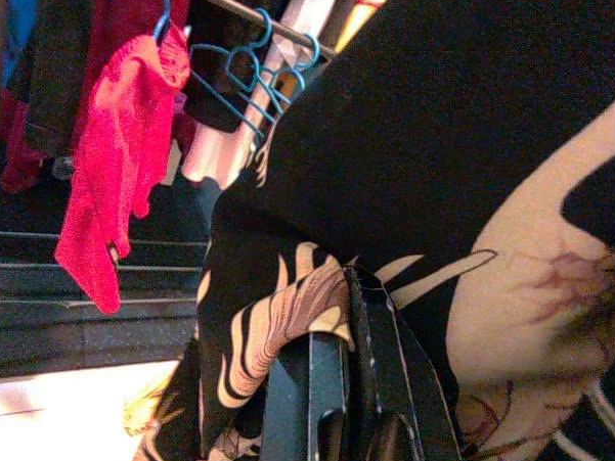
Query: How far is the spot at pixel (226,458) located from the spot at pixel (480,351)? [centimeters]
Result: 6.7 centimeters.
Query: From where this photo was taken, how far away is the spot at pixel (448,68)? [centimeters]
Result: 8.7 centimeters.
Query: camera to the spot at pixel (573,129) distance pls
[centimeters]
Result: 7.8 centimeters.
Query: How far off is the spot at pixel (390,74) from whoever took this picture? [centimeters]
Result: 9.5 centimeters.
